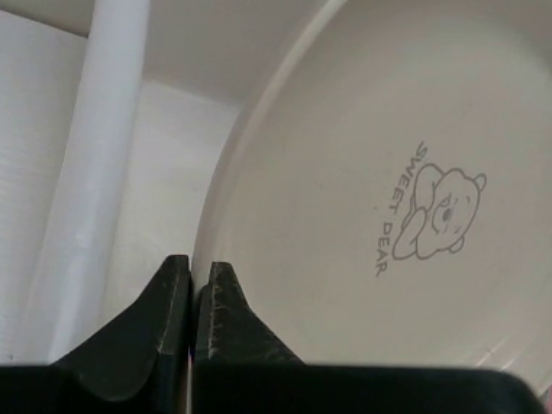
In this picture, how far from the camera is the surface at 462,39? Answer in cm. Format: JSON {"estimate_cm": 17}
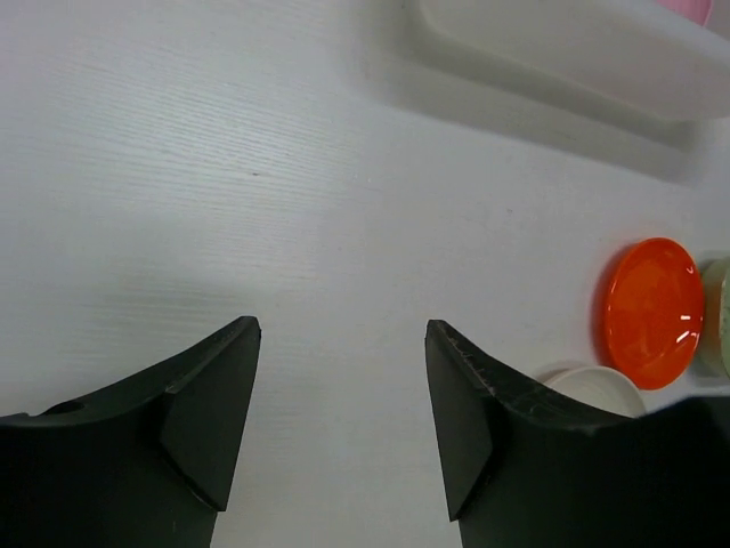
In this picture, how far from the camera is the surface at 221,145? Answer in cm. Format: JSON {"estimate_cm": 27}
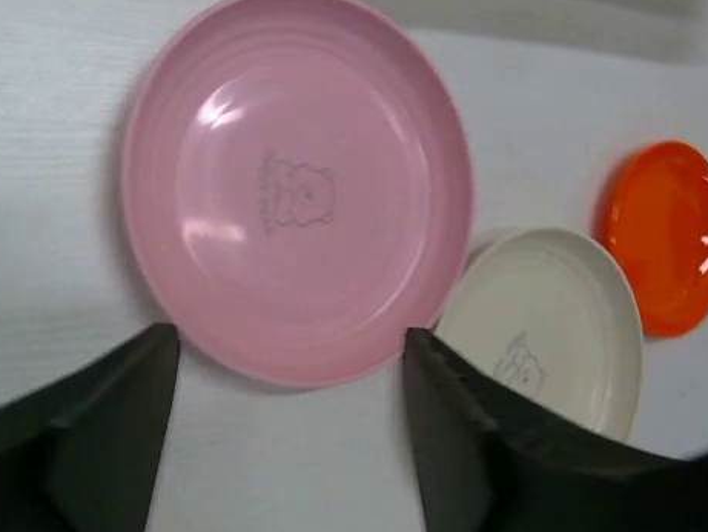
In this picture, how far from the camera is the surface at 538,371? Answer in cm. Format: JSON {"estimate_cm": 42}
